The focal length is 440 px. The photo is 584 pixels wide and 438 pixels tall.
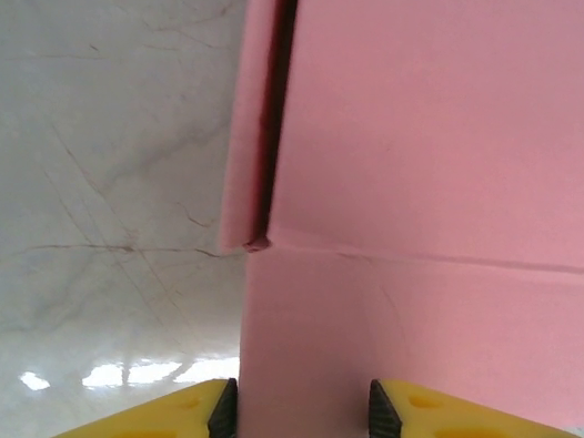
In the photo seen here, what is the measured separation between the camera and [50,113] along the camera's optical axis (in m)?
0.115

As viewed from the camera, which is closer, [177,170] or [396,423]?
[396,423]

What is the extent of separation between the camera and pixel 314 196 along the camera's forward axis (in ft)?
0.321

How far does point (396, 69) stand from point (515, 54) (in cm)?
3.2

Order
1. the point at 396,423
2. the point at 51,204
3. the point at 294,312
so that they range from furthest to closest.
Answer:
the point at 51,204, the point at 294,312, the point at 396,423

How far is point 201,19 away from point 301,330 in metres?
0.087

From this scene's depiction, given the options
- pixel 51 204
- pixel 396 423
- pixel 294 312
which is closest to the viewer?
pixel 396 423

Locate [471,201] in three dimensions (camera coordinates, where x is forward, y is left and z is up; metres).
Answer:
(0.104, -0.043, 0.004)

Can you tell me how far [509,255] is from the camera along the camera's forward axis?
0.106 metres

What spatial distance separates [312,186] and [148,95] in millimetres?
55

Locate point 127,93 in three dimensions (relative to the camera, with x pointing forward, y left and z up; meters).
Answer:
(0.119, 0.044, 0.034)

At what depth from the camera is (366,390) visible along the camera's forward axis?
0.096 metres

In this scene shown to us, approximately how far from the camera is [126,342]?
0.412ft

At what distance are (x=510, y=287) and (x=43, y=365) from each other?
0.128 m

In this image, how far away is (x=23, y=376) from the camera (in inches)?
4.77

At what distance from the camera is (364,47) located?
10.1cm

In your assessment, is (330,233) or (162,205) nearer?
(330,233)

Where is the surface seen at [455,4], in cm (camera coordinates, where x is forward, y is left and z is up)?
(10.4, -3.9, 5.1)

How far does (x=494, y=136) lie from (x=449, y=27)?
0.092 ft

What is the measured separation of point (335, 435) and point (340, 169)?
0.195 feet

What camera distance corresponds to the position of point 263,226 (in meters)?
0.109

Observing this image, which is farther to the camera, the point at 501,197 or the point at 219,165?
the point at 219,165

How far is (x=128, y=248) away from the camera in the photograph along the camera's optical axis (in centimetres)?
12.3
